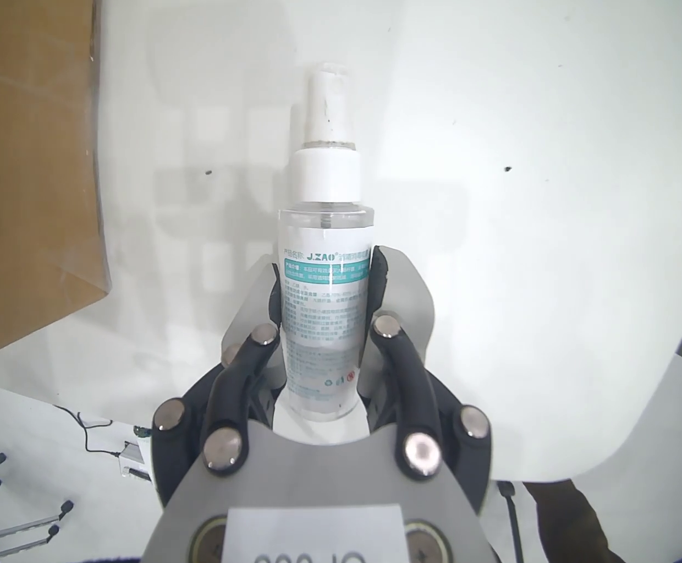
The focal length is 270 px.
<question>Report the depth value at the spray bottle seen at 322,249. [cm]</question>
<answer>approximately 9.1 cm</answer>
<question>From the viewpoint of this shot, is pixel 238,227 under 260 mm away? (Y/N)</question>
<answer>Y</answer>
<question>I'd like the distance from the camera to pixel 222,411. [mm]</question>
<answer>approximately 63 mm</answer>
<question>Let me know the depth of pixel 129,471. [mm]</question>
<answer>approximately 1031 mm</answer>
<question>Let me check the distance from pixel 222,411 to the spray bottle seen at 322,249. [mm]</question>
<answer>approximately 56 mm</answer>
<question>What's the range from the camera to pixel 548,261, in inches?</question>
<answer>approximately 5.5 in</answer>
